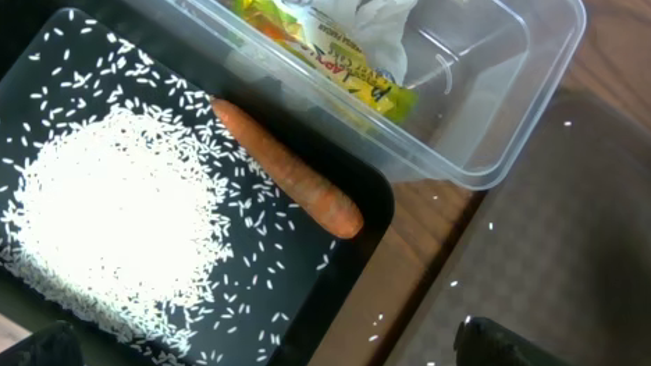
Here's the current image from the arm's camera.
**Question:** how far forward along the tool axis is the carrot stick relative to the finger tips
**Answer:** 0.189 meters

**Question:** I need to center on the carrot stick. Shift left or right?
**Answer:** right

